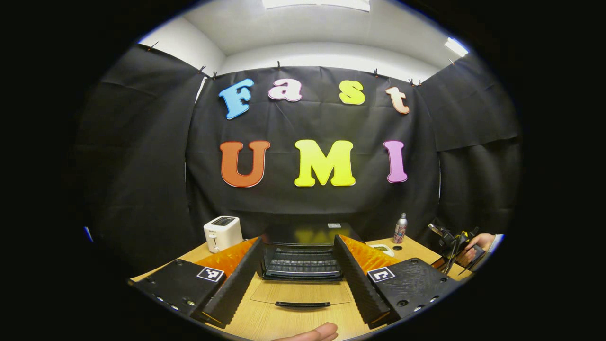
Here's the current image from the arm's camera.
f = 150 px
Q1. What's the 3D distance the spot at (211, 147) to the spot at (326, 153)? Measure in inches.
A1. 28.6

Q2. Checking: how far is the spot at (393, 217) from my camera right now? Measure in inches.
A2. 32.8

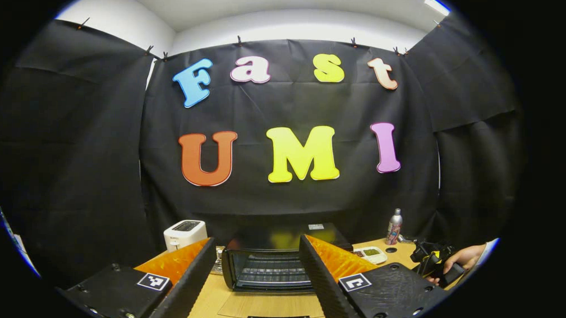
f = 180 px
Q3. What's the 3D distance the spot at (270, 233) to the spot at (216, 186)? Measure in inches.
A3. 17.1

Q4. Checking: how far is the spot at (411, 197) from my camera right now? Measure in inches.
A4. 33.7

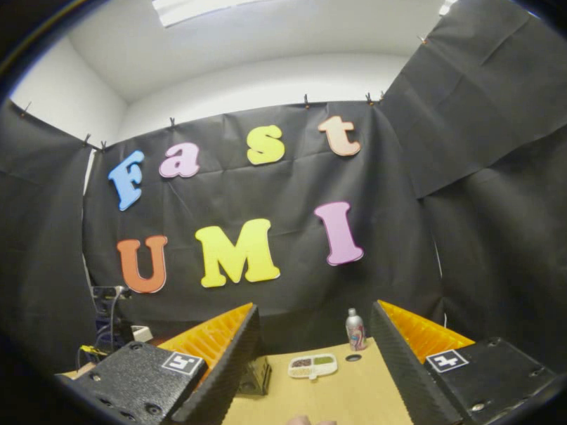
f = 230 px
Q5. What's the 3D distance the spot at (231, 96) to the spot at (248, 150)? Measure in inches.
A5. 38.7

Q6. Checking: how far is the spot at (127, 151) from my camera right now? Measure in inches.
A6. 42.8

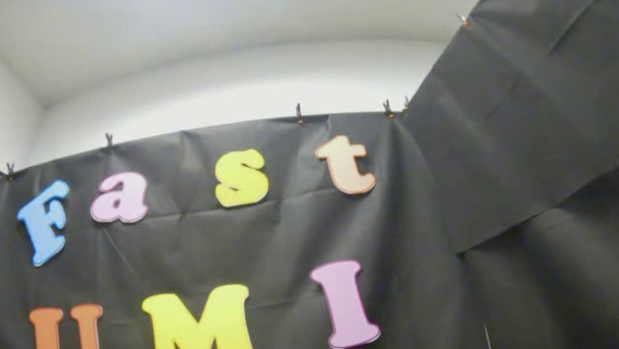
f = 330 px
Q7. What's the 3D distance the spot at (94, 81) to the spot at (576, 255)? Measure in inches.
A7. 112.4

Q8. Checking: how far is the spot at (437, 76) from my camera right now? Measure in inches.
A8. 42.5

